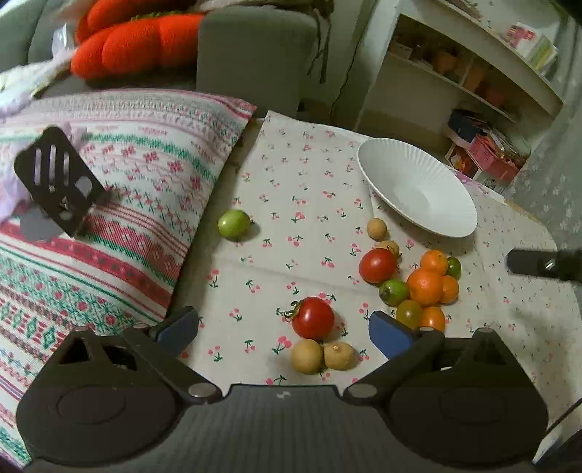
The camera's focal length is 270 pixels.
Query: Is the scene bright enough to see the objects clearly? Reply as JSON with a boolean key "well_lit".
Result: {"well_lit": true}
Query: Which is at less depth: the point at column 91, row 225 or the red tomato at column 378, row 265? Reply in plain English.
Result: Of the red tomato at column 378, row 265 and the point at column 91, row 225, the one nearer the lens is the point at column 91, row 225.
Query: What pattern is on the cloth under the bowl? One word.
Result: Floral
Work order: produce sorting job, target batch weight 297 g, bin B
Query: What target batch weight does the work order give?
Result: 297 g
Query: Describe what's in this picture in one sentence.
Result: A dark gripper reaches over a floral cloth with small red, orange, green and tan tomato-like items scattered on it and an empty white bowl nearby.
